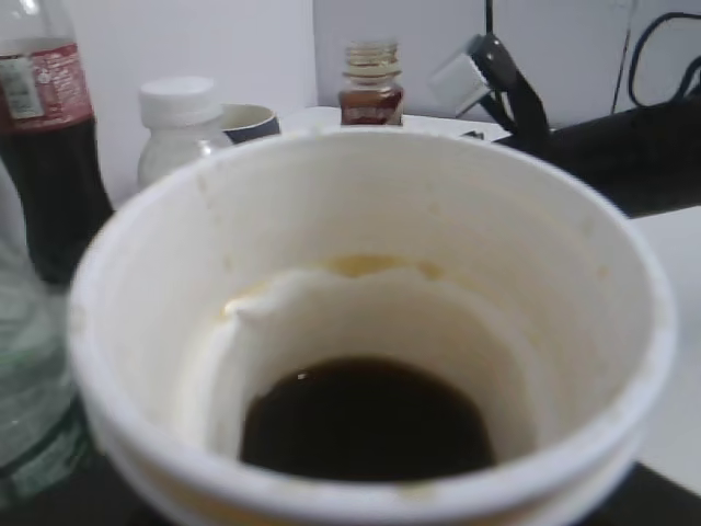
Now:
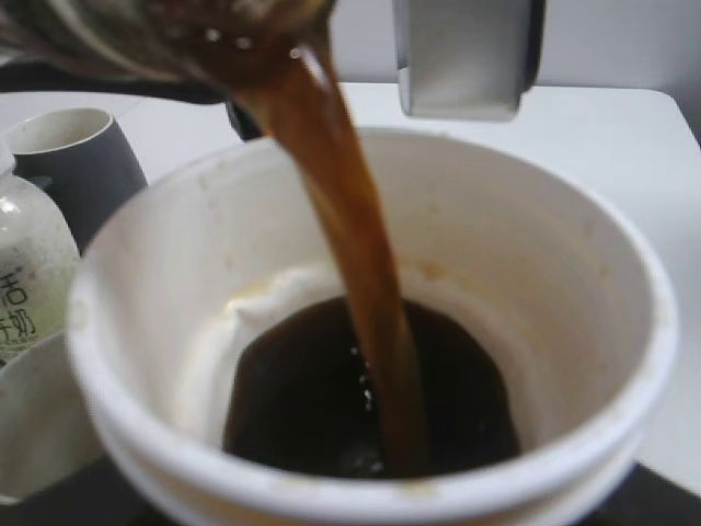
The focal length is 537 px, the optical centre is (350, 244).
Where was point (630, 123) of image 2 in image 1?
out of view
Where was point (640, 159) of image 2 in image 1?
out of view
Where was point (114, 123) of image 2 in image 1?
[275, 118]
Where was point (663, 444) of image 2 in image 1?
out of view
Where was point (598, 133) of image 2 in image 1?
out of view
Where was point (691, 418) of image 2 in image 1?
out of view
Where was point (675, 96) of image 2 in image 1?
out of view
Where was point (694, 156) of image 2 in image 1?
out of view
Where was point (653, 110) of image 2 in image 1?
out of view
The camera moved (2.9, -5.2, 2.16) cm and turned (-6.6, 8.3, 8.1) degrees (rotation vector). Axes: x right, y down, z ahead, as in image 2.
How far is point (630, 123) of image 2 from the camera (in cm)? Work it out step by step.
Match in image 1: out of view, so can't triangulate
Estimated depth: about 50.8 cm
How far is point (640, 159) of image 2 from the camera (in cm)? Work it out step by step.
Match in image 1: out of view, so can't triangulate
Estimated depth: about 45.5 cm
